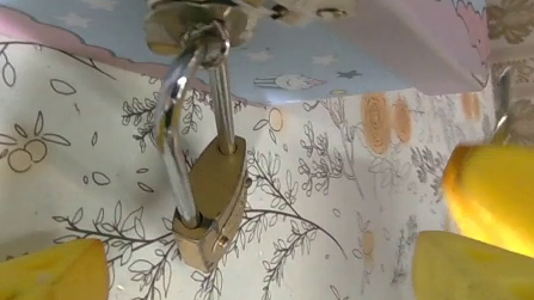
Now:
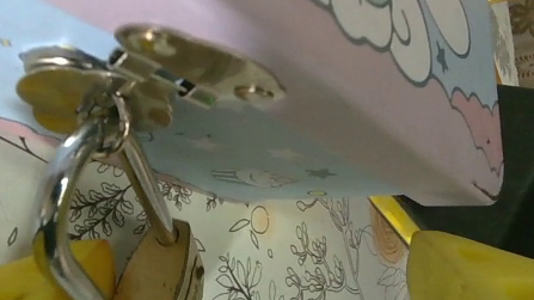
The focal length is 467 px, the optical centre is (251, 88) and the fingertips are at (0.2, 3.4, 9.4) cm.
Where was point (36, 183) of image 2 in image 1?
[105, 94]
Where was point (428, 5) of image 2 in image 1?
out of view
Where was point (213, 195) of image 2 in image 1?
[240, 100]
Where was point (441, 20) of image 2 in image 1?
out of view
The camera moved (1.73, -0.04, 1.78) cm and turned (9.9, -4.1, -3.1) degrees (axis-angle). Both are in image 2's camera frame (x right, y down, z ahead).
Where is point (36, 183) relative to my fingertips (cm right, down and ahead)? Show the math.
In image 1: (105, 94)
Lens distortion: small
Without the rotation = (105, 94) rotated by (-9.9, 4.1, 3.1) degrees = (137, 168)
Parallax in x = 137 - 36 = 101 px
Pixels from centre = 137 - 251 = -114 px
Depth = (focal length * move right - pixels from centre * move ahead) / parallax = (467 * 1.73 - (-114) * 1.78) / 101 = (807.91 - (-202.92)) / 101 = 1010.83 / 101 = 10.0 cm
Right of the camera = (x - centre x) * depth / focal length = (36 - 251) * 10.0 / 467 = -4.6 cm
Down from the camera = (y - centre y) * depth / focal length = (183 - 88) * 10.0 / 467 = 2.0 cm
From the fingertips = (right, down, depth) - fingertips = (-4.6, 2.0, 10.0) - (0.2, 3.4, 9.4) = (-4.8, -1.4, 0.6) cm
Is that point where the fingertips would close? maybe
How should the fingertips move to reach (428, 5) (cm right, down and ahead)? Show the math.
In image 1: out of view, so can't triangulate
Estimated depth ~ 8.6 cm
Right of the camera = (x - centre x) * depth / focal length = (428 - 251) * 8.6 / 467 = 3.3 cm
Down from the camera = (y - centre y) * depth / focal length = (5 - 88) * 8.6 / 467 = -1.5 cm
From the fingertips = (right, down, depth) - fingertips = (3.3, -1.5, 8.6) - (0.2, 3.4, 9.4) = (3.1, -4.9, -0.8) cm
Is that point where the fingertips would close? no
